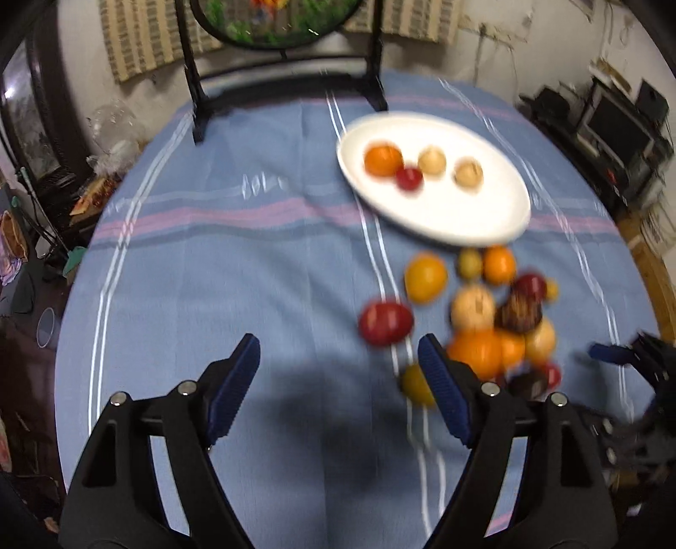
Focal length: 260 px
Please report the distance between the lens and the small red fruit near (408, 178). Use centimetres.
26.8 centimetres.
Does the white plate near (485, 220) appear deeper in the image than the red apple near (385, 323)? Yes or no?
Yes.
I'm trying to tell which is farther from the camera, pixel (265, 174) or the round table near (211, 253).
Pixel (265, 174).
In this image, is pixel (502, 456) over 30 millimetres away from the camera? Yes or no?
Yes.
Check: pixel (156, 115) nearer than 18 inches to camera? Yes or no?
No.
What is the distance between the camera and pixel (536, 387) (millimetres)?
139 millimetres.
